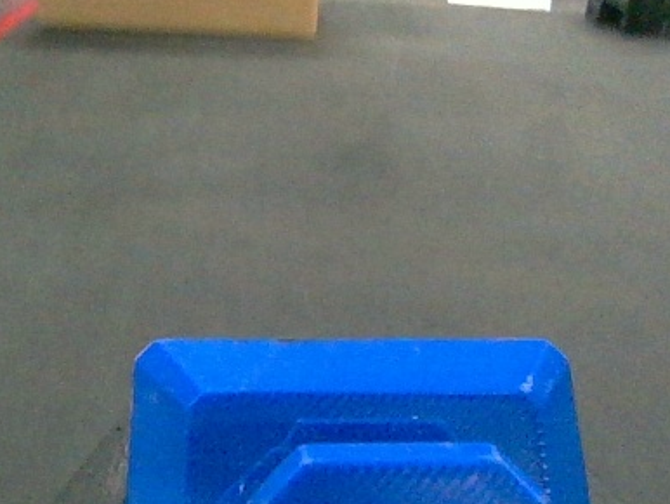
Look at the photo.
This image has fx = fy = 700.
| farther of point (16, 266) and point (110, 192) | point (110, 192) |
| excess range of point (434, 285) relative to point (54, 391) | 12.9 cm |
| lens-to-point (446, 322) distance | 49.7 cm |
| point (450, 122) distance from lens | 85.5 cm |
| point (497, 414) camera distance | 7.0 cm |
